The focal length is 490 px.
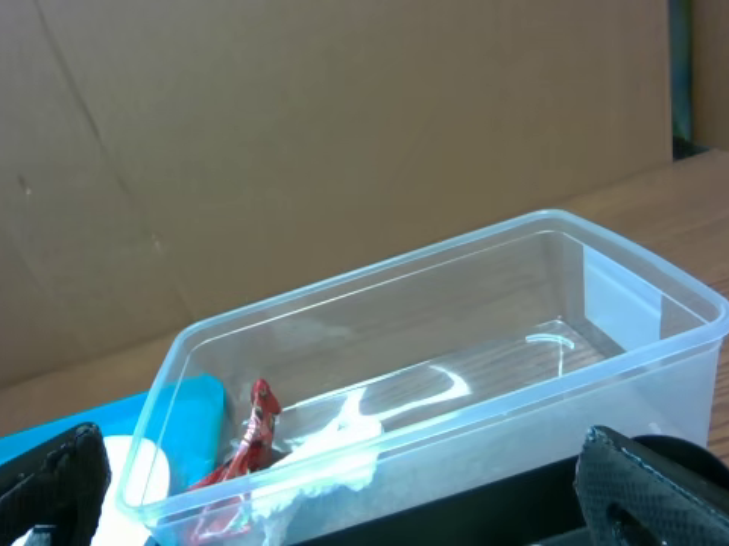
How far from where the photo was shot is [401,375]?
42.5 centimetres

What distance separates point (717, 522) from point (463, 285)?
1.161ft

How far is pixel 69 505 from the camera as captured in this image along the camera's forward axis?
3.16 inches

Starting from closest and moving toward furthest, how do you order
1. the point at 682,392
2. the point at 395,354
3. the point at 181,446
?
the point at 682,392, the point at 181,446, the point at 395,354

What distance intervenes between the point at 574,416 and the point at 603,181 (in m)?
0.506

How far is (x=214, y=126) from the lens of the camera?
54.6 cm

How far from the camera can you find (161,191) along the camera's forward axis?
1.845 ft

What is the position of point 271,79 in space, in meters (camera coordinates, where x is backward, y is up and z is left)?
(-0.539, 0.214, 0.104)

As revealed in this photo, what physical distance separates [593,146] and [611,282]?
37.8 centimetres

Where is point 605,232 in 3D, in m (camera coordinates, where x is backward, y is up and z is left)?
(-0.332, 0.027, -0.159)

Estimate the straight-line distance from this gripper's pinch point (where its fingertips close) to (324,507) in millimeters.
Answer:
187

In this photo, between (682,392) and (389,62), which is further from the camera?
(389,62)

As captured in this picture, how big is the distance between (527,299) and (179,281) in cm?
41.4

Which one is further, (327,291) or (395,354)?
(395,354)

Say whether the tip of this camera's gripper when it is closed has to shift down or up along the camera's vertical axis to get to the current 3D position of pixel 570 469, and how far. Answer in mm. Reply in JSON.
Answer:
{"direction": "down", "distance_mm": 68}

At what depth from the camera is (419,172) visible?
0.614 metres

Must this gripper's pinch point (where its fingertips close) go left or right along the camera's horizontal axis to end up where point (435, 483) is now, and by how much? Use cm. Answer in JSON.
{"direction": "right", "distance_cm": 4.2}

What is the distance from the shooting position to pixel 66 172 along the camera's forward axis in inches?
20.99

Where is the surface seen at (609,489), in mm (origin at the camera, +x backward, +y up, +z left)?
(-86, -37, -42)

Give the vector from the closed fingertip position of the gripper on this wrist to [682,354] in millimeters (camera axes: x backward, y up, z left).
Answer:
(-140, -3, -152)

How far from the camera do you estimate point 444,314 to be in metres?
0.422

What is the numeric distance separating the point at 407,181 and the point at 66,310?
1.496 feet

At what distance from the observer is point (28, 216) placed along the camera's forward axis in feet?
1.781

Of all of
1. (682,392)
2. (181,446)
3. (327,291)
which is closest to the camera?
(682,392)

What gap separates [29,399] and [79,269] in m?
0.171

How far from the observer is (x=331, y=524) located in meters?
0.265
